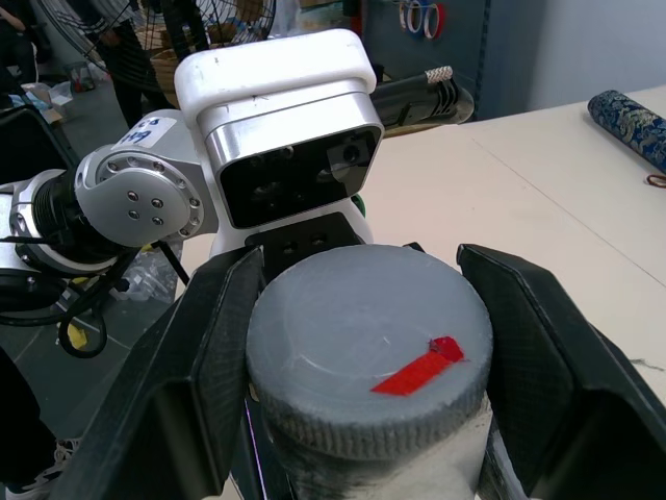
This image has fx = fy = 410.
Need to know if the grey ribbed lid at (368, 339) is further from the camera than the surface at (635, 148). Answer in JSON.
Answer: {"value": false}
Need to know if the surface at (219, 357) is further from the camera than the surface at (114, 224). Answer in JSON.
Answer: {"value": false}
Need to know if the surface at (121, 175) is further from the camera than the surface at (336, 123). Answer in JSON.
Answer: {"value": true}
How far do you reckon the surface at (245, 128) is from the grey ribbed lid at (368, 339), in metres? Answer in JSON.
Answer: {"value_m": 0.054}
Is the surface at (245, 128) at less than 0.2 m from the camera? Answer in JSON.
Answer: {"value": true}
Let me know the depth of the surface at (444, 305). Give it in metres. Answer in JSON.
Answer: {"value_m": 0.080}
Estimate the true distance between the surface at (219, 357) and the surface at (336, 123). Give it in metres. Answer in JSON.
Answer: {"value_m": 0.059}
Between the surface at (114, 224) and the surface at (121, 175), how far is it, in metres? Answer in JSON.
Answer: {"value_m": 0.033}
